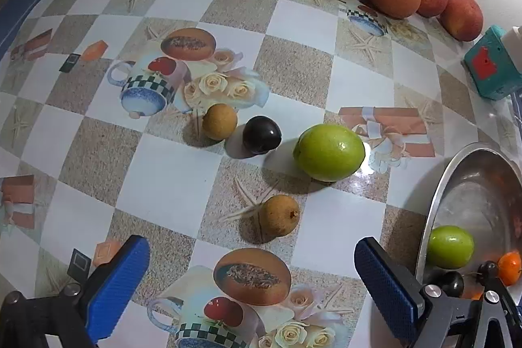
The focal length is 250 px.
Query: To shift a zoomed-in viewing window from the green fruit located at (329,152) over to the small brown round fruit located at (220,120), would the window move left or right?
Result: left
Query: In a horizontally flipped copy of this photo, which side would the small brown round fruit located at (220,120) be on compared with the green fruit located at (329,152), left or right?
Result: right
